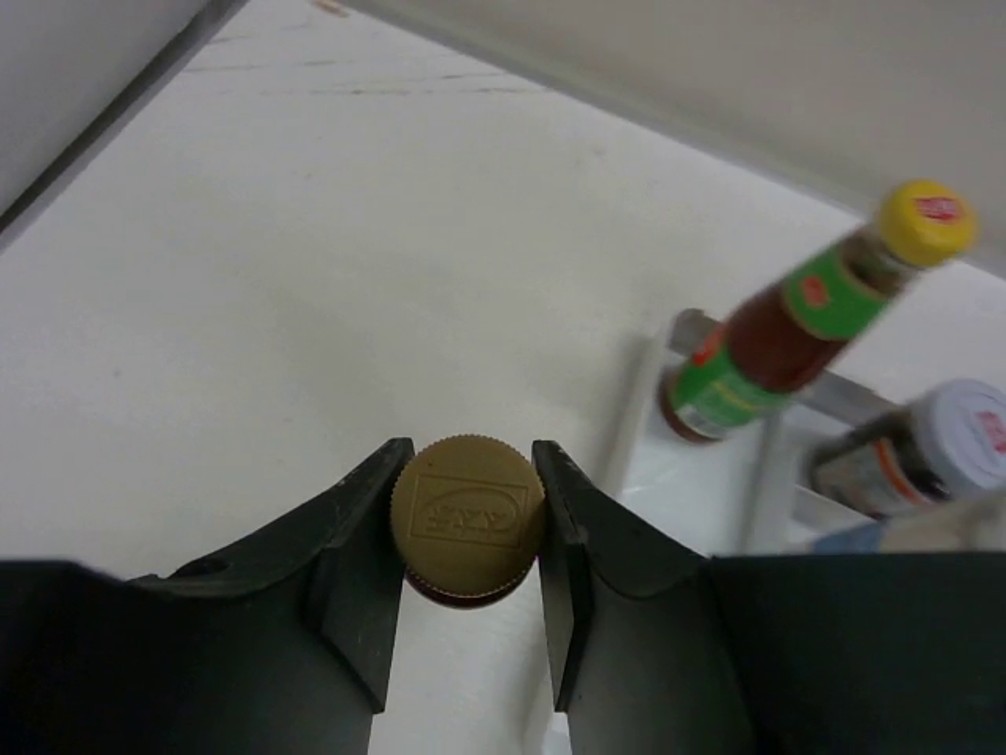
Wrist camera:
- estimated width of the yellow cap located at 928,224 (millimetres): 32
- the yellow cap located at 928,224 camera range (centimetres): 21.9
